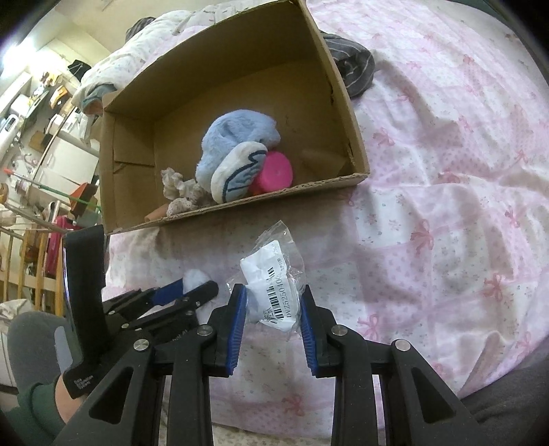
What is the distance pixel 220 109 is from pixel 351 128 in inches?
7.66

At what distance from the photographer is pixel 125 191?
0.763 ft

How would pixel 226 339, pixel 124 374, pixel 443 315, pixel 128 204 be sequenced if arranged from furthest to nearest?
pixel 128 204 → pixel 443 315 → pixel 226 339 → pixel 124 374

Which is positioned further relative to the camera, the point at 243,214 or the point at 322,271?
the point at 243,214

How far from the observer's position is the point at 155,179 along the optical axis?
0.939 feet

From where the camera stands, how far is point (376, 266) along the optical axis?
15.1 cm

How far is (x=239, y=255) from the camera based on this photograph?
0.690 ft

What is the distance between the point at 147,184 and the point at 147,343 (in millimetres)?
279

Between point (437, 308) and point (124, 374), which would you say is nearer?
point (124, 374)

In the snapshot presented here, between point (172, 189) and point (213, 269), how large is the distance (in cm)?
11.4

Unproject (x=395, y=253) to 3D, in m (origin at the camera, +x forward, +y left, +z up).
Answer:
(0.146, -0.096, -0.012)

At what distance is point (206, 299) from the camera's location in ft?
0.634

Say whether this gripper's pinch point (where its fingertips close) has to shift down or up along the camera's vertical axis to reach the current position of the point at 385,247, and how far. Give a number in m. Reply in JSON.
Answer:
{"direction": "up", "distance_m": 0.029}

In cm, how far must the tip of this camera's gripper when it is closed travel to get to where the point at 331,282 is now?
6.2

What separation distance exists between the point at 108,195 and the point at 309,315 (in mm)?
269

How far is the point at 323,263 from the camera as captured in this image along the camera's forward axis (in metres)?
0.174

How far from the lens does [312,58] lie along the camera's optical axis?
183mm

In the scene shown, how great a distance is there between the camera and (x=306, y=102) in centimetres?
20.0

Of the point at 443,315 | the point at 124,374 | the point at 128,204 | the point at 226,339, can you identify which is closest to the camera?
the point at 124,374

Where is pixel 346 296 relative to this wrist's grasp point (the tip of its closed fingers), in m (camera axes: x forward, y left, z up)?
(0.031, -0.059, -0.011)

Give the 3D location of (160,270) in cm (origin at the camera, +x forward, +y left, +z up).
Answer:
(24.6, 14.7, -4.2)

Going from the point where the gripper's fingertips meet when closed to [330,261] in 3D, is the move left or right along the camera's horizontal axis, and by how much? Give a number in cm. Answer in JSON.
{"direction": "right", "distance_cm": 4.7}

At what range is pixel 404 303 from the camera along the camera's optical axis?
0.450ft

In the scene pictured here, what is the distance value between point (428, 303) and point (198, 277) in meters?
0.227

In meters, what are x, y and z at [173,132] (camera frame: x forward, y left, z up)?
(0.266, 0.151, 0.160)

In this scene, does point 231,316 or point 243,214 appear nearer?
point 231,316

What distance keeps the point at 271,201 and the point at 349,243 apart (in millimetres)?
88
